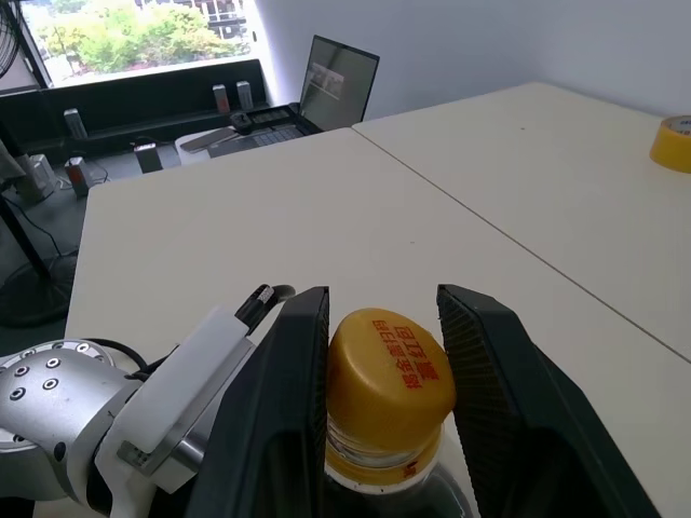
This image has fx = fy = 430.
Find the distance between the spot at pixel (103,302) and the camera. Answer in millimeters. Answer: 374 mm
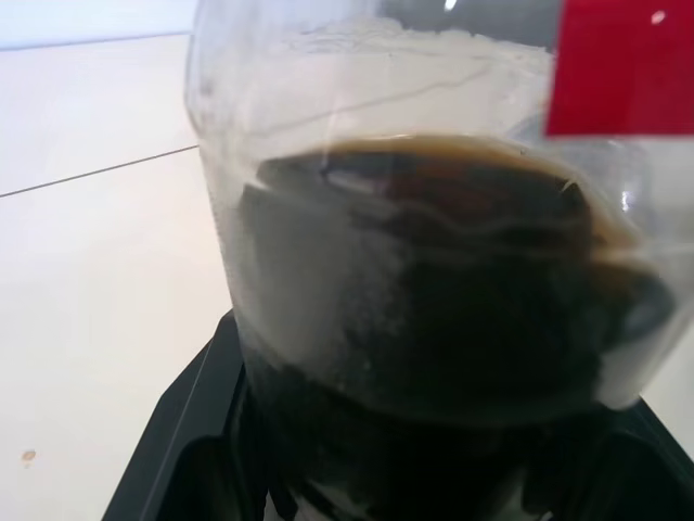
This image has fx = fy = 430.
Find the distance between the spot at pixel (246,414) and the camera. Answer in millimeters. Answer: 68 mm
